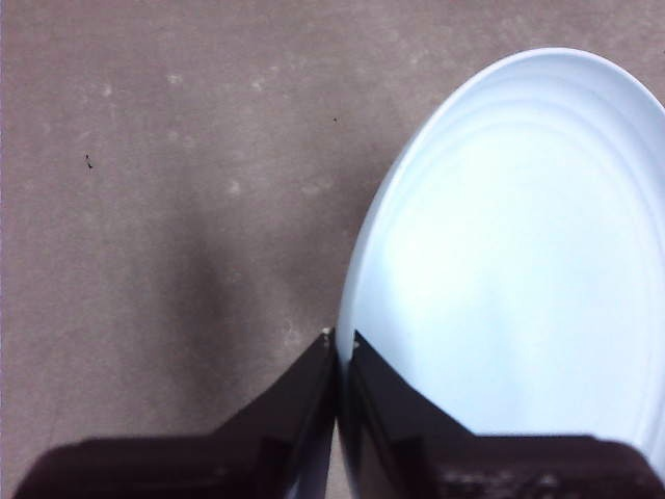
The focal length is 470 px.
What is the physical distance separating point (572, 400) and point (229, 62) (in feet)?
1.533

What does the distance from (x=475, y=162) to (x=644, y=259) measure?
108 mm

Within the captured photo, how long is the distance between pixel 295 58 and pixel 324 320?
0.305 meters

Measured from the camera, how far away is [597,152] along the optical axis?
0.651 feet

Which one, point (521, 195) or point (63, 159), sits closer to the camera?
point (521, 195)

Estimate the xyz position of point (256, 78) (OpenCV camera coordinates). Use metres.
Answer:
(-0.091, -0.185, 0.509)

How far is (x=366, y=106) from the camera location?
0.511 meters

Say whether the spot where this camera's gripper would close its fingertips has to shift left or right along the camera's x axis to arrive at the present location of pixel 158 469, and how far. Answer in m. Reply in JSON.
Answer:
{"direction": "left", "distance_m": 0.020}

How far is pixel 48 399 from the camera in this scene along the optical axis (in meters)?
0.347

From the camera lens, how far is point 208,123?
0.475 metres

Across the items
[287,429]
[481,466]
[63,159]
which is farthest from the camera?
[63,159]

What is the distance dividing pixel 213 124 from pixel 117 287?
0.616 ft

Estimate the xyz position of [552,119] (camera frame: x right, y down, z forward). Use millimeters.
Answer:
(82, -51, 184)

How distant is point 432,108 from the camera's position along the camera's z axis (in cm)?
52.2

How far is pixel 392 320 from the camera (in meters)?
0.154

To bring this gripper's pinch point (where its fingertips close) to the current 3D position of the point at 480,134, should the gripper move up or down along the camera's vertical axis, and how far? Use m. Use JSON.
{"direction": "up", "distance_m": 0.068}

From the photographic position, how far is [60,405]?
1.136 feet

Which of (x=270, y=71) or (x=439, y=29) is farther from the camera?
(x=439, y=29)

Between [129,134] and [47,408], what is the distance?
253 mm

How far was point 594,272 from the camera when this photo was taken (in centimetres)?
20.5

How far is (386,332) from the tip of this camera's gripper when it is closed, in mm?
24

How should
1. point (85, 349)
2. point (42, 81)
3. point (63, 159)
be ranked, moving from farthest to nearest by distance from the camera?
point (42, 81) > point (63, 159) > point (85, 349)

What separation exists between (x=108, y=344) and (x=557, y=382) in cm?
32.2

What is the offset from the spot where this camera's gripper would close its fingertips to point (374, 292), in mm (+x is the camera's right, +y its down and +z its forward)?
(11, -14, 16)

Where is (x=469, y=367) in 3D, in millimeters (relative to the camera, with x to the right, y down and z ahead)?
(47, 43, 173)

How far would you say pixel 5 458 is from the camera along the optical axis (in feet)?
1.073

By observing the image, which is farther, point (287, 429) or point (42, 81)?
point (42, 81)
